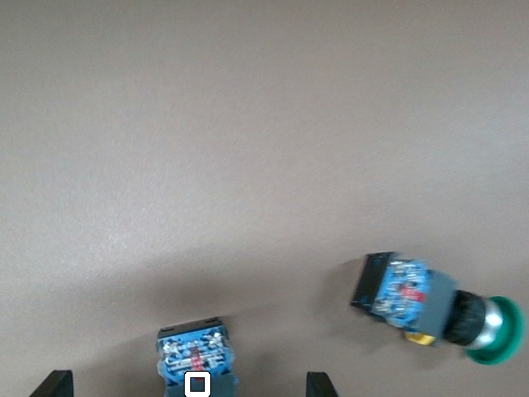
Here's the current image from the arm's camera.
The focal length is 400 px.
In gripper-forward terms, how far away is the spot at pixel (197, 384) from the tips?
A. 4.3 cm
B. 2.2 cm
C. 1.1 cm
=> B
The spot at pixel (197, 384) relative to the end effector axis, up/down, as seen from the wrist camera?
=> Down by 1.2 cm
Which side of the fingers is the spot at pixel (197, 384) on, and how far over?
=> Right by 0.2 cm
